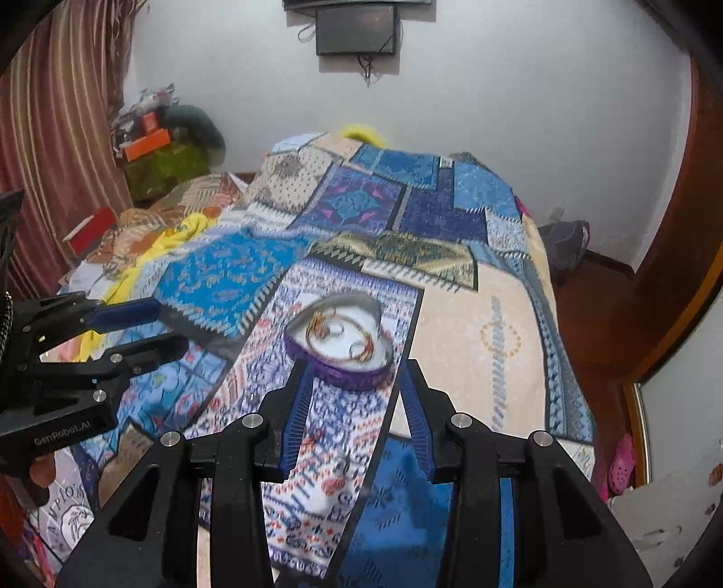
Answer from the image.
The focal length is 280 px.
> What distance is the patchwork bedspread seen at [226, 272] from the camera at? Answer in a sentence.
The camera depth at the patchwork bedspread seen at [226, 272] is 35.9 cm.
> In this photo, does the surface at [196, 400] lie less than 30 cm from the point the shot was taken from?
yes
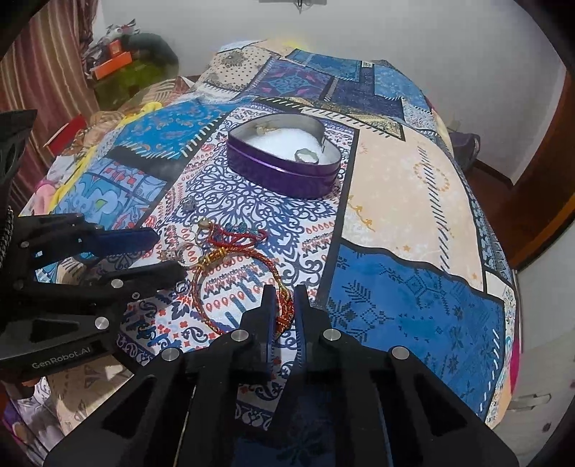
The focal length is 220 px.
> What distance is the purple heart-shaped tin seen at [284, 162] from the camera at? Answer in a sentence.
The camera depth at the purple heart-shaped tin seen at [284, 162] is 15.9 cm.
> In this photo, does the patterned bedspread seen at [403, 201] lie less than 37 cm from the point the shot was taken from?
yes
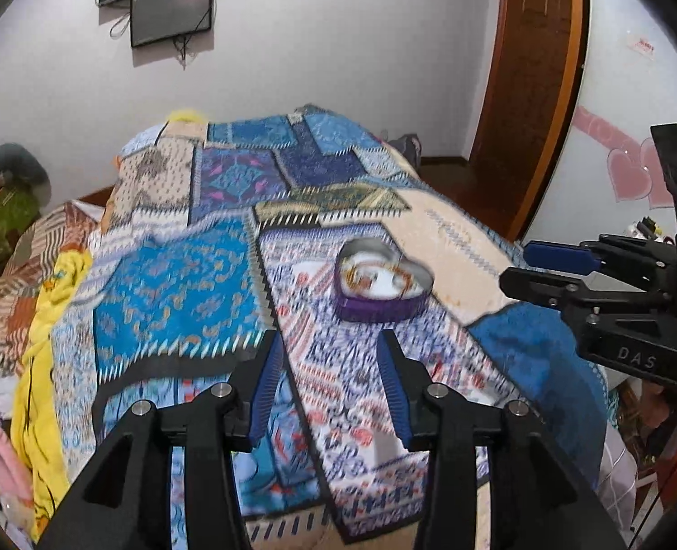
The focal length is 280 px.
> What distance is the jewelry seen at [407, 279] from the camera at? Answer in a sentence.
The camera depth at the jewelry seen at [407, 279] is 27.0 cm.
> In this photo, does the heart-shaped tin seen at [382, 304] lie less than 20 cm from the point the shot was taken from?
no
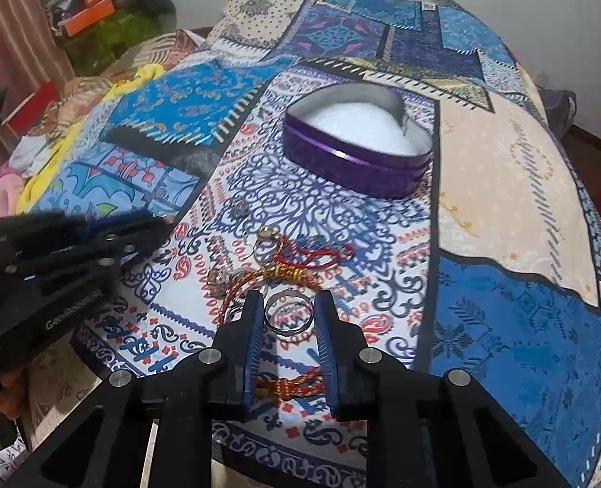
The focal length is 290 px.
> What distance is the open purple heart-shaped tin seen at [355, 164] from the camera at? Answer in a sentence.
The camera depth at the open purple heart-shaped tin seen at [355, 164] is 16.7 cm.
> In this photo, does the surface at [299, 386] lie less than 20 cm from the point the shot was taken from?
yes
